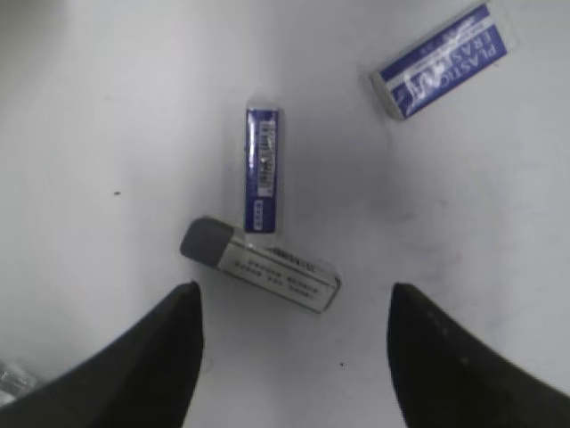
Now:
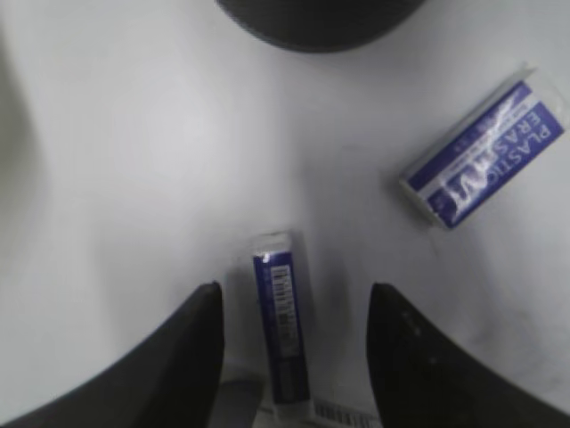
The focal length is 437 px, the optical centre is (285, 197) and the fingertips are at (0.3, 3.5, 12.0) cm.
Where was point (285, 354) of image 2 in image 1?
[260, 193]
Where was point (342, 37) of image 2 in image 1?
out of view
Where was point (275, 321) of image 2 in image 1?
[256, 165]
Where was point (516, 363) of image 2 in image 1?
[431, 240]
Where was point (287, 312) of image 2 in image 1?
[268, 160]
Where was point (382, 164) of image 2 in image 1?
[360, 59]
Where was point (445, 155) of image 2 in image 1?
[413, 55]
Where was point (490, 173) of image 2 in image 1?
[443, 76]
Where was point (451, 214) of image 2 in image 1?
[408, 106]
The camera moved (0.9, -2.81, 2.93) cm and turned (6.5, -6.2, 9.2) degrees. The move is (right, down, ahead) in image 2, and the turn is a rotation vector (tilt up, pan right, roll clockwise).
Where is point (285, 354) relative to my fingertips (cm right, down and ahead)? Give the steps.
In image 1: (260, 193)
Lens distortion: small
With the camera's turn undone = (260, 193) rotated by (-6.5, 6.2, -9.2) degrees = (311, 243)
Parallax in y = 243 - 354 = -111 px
Pixels from centre = 243 - 197 = 46 px
Depth = (focal length * move down - pixels from centre * move ahead) / parallax = (437 * (-2.81) - 46 * 2.93) / (-111) = (-1227.97 - 134.78) / (-111) = -1362.75 / (-111) = 12.3 cm
Right of the camera = (x - centre x) * depth / focal length = (285 - 285) * 12.3 / 437 = 0.0 cm
Down from the camera = (y - centre y) * depth / focal length = (354 - 197) * 12.3 / 437 = 4.4 cm
From the fingertips = (right, down, depth) - fingertips = (0.0, 4.4, 12.3) - (0.3, 3.5, 12.0) = (-0.3, 0.9, 0.3) cm
Between the fingers? yes
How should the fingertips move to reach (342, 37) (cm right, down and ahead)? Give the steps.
In image 1: out of view, so can't triangulate
Depth: about 12.2 cm
Right of the camera = (x - centre x) * depth / focal length = (342 - 285) * 12.2 / 437 = 1.6 cm
Down from the camera = (y - centre y) * depth / focal length = (37 - 197) * 12.2 / 437 = -4.5 cm
From the fingertips = (right, down, depth) - fingertips = (1.6, -4.5, 12.2) - (0.3, 3.5, 12.0) = (1.3, -8.0, 0.2) cm
Between the fingers? no
